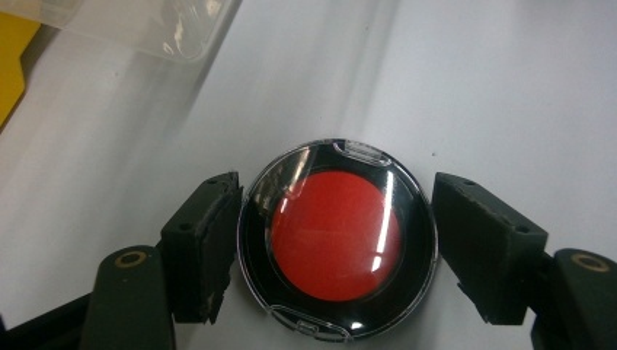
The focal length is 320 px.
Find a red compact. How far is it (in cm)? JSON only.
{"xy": [336, 238], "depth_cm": 8.6}
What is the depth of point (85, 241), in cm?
10.6
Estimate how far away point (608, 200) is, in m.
0.112
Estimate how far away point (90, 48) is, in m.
0.130
